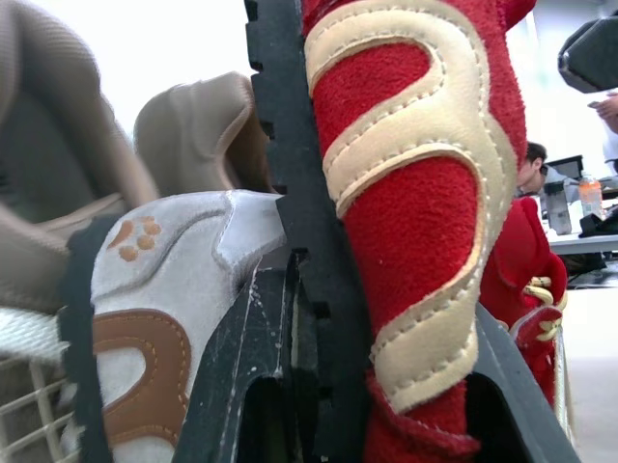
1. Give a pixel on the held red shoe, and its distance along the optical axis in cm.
[415, 193], 5.6 centimeters
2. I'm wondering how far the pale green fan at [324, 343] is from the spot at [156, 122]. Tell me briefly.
I'd need a view that shows the pale green fan, and this one doesn't.
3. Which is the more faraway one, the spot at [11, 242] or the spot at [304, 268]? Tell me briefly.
The spot at [11, 242].
